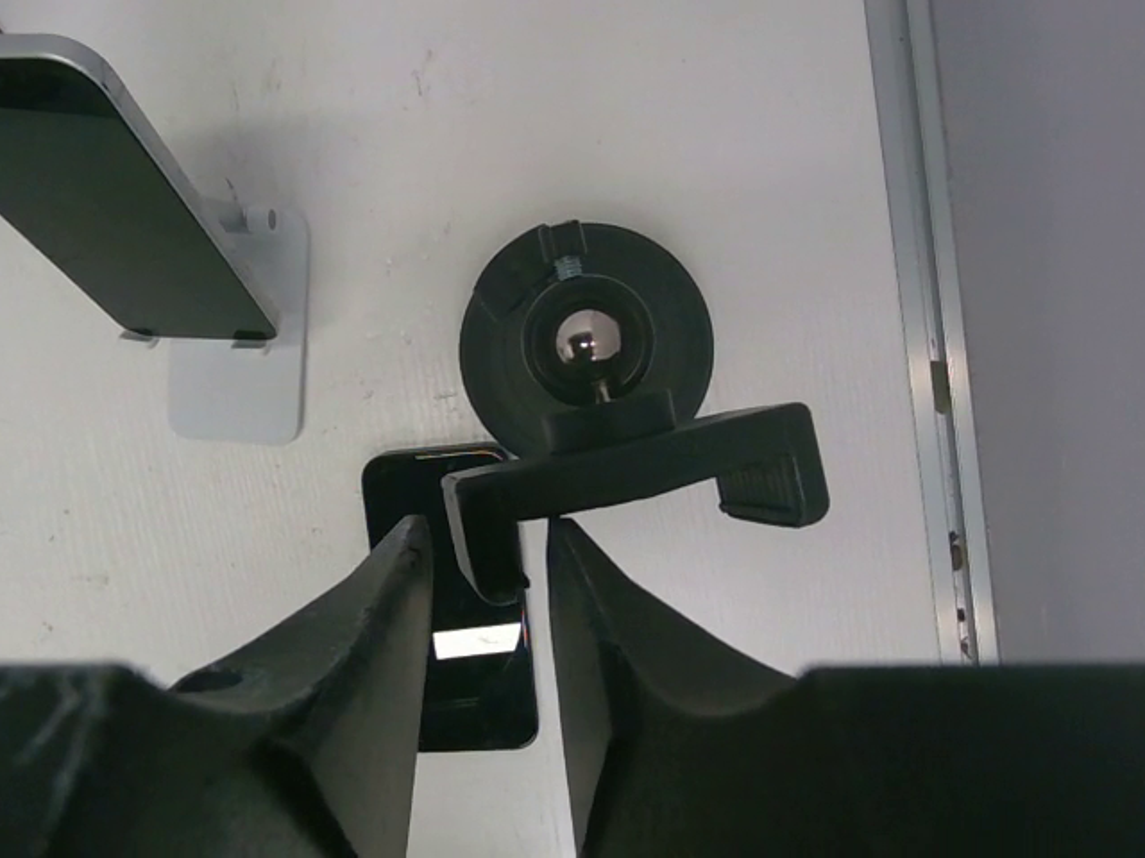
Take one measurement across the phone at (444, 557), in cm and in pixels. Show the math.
Real span ≈ 14.7 cm
Opposite edges: (430, 448), (471, 749)
Span in pixels = √((471 − 430)² + (749 − 448)²) = 304 px
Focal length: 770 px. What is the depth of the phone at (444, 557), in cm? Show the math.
Distance = focal length × real span / span in pixels = 770 × 14.7 / 304 = 37.2 cm
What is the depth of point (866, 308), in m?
0.338
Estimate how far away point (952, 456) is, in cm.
34.6
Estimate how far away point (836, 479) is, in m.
0.346
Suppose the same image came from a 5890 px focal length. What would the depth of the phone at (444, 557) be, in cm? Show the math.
Distance = focal length × real span / span in pixels = 5890 × 14.7 / 304 = 284.8 cm
